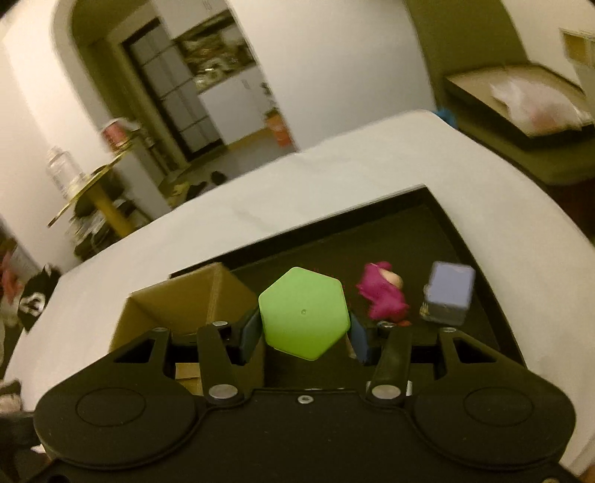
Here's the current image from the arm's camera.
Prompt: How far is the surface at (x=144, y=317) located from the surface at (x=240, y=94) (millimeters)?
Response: 2432 millimeters.

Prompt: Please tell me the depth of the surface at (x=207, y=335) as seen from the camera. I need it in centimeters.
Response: 8.5 centimeters.

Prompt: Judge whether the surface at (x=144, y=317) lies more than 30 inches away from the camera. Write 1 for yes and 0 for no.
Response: 0

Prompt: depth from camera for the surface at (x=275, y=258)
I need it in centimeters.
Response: 36.1 centimeters.

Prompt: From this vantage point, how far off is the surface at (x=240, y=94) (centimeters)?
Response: 219.7 centimeters.

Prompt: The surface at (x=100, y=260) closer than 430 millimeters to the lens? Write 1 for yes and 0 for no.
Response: 0

